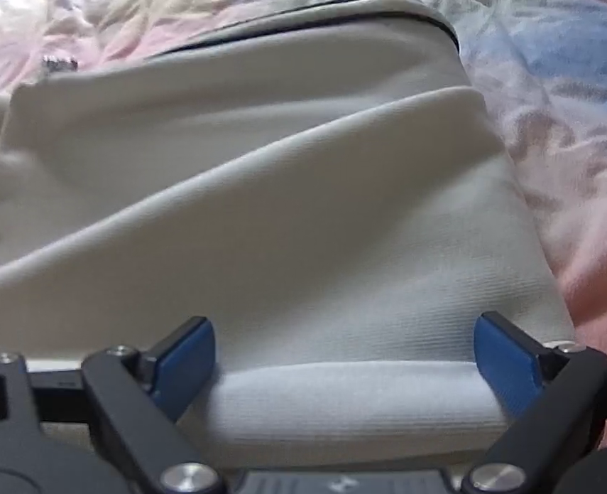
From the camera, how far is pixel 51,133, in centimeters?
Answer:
25.2 centimeters
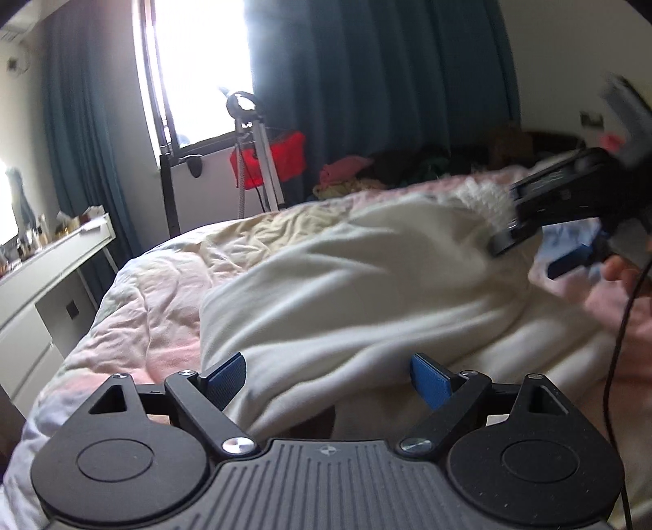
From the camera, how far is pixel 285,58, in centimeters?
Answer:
136.4 centimeters
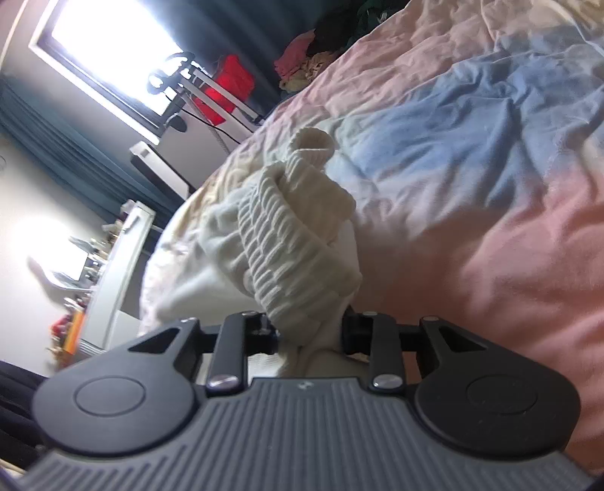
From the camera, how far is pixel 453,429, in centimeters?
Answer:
3.9 centimeters
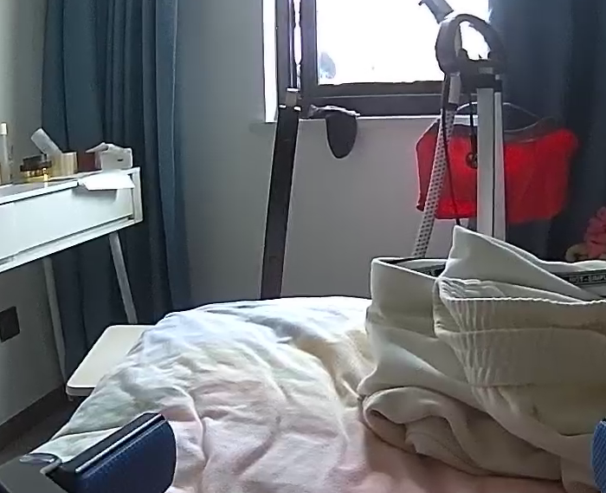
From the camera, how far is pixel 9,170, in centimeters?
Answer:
172.1 centimeters
